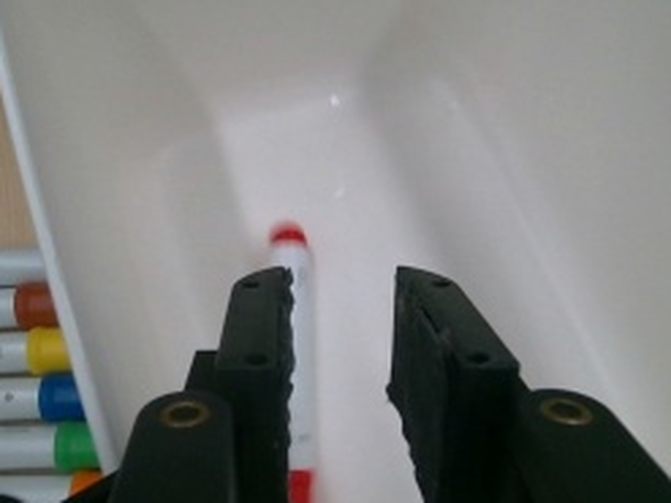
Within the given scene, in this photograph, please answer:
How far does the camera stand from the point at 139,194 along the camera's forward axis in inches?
9.03

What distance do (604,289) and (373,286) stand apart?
90mm

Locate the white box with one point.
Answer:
(112, 221)

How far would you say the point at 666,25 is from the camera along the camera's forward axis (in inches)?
7.30

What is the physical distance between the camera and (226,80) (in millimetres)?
238

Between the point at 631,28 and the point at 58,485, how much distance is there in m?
0.238

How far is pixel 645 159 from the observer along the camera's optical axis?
0.677 ft

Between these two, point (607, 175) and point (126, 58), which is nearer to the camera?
point (126, 58)

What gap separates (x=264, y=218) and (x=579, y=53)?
131mm

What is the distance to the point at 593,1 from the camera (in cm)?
20.5

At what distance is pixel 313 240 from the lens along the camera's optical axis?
246mm

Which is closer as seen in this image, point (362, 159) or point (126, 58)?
point (126, 58)

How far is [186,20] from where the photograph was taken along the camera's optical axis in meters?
0.201

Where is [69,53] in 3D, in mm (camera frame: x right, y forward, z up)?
(-74, 160, 55)

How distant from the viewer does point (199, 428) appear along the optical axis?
0.064 m

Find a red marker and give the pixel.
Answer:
(289, 259)

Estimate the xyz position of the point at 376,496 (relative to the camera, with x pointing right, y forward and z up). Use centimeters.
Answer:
(1.5, 21.5, -9.0)

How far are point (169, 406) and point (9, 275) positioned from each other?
172 mm

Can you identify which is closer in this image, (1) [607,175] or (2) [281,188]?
(1) [607,175]
